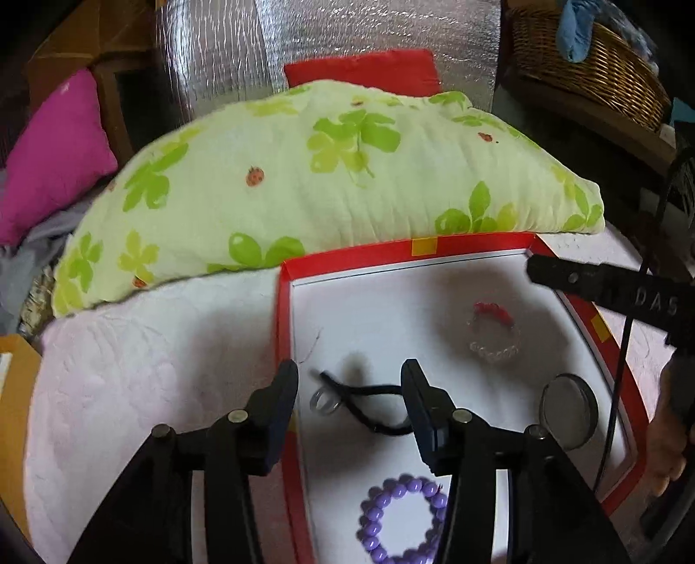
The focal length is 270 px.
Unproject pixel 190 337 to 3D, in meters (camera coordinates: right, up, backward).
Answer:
(-0.139, -0.035, -0.205)

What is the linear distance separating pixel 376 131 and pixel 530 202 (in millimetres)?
198

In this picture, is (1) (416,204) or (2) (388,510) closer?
(2) (388,510)

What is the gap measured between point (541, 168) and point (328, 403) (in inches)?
14.11

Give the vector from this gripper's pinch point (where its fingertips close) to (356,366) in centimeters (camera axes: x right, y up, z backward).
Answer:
(0.7, -1.2, -4.8)

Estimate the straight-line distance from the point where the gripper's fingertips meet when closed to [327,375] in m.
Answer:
0.04

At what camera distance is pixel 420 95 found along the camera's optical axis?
1.805 ft

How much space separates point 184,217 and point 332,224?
0.475ft

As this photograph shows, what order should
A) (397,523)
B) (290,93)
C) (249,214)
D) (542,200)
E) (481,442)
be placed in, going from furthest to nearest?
(290,93) > (542,200) > (249,214) > (397,523) > (481,442)

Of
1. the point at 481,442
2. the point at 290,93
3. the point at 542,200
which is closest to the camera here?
the point at 481,442

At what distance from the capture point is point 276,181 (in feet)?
0.72

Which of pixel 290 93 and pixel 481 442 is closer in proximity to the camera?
pixel 481 442

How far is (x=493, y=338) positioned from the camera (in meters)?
0.18

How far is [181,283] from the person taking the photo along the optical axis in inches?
9.99

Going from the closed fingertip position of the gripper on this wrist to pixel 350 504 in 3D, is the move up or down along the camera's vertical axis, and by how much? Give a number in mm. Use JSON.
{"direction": "down", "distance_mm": 83}

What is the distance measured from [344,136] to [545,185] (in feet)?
0.83

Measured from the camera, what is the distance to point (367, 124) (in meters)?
0.24

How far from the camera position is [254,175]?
217 millimetres

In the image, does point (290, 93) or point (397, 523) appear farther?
point (290, 93)

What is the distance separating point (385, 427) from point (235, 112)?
1.239 ft

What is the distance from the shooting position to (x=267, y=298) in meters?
0.23

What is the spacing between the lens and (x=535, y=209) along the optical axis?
0.25m

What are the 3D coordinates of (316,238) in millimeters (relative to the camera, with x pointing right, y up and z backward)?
(-27, 54, -238)

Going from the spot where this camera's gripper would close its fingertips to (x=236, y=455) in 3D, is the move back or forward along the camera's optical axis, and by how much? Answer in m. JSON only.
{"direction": "back", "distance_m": 0.071}

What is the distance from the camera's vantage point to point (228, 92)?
54.8cm

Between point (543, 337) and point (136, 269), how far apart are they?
0.40 meters

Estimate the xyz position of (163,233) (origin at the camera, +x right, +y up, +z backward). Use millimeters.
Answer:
(-180, 63, -212)
